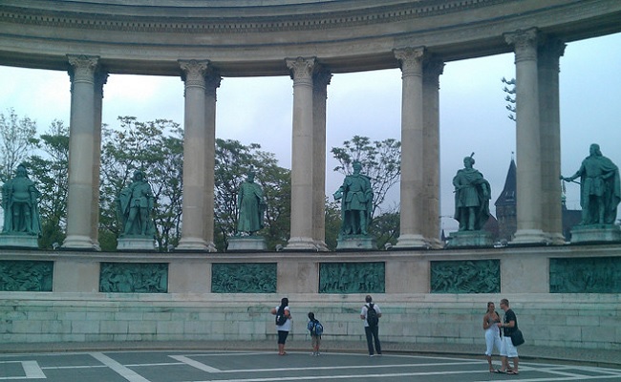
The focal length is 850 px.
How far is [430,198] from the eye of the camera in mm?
45312

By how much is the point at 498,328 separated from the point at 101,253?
23041mm

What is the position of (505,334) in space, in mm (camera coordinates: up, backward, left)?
(-4899, -29000, -6657)

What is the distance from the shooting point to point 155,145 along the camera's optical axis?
7950cm

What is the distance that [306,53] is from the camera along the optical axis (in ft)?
151

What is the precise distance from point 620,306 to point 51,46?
31.6 meters

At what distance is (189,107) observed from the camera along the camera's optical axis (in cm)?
4672

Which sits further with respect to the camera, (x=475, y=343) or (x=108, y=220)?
(x=108, y=220)

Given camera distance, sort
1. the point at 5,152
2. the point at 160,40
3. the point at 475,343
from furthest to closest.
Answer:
1. the point at 5,152
2. the point at 160,40
3. the point at 475,343

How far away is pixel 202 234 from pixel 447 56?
53.5 feet

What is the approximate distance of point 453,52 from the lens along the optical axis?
146 ft

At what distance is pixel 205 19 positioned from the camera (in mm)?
46375

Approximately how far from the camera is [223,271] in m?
45.4

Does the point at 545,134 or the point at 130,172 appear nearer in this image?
the point at 545,134

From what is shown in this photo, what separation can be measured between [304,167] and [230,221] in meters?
34.8

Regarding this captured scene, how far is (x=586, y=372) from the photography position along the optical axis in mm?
28609

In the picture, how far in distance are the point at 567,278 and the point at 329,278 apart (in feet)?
39.7

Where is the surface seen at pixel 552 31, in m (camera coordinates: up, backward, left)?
(7.71, -41.00, -11.67)

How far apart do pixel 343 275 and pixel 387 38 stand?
12.6m

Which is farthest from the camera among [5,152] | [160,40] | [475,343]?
[5,152]

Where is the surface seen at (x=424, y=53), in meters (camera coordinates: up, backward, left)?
(7.11, -44.16, -5.92)

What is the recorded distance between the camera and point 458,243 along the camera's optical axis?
42125 mm
